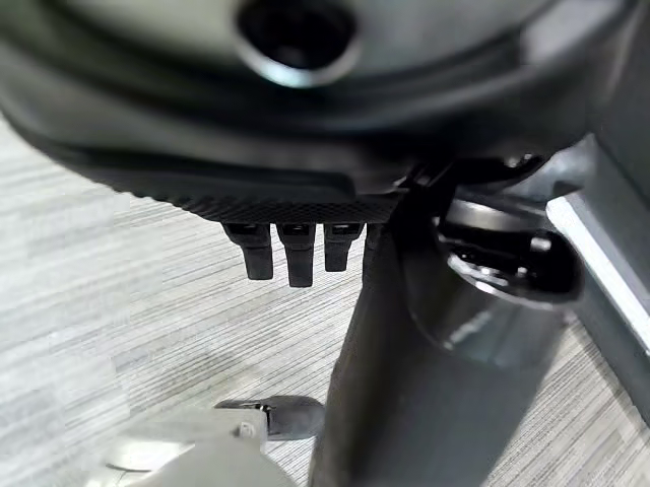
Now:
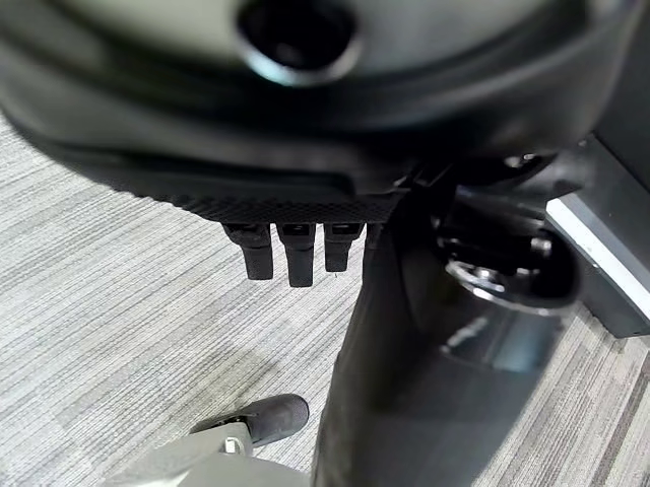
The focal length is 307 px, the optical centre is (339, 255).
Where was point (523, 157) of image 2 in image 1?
on the gripper
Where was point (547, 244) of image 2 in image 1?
on the gripper
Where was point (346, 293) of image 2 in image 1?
hidden
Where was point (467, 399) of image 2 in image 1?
on the gripper
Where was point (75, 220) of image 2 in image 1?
hidden
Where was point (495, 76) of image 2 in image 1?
on the gripper
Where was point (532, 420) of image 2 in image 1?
out of view
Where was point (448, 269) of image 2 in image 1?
moved
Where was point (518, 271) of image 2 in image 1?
on the gripper
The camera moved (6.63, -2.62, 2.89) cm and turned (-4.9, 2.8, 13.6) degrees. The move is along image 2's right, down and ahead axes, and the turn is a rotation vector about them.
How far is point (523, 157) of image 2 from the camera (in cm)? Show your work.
Same point in image 1: it moves with the camera, so can't triangulate
Estimated depth: about 5.4 cm
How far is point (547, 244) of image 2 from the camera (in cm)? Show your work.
Same point in image 1: it moves with the camera, so can't triangulate
Estimated depth: about 6.1 cm
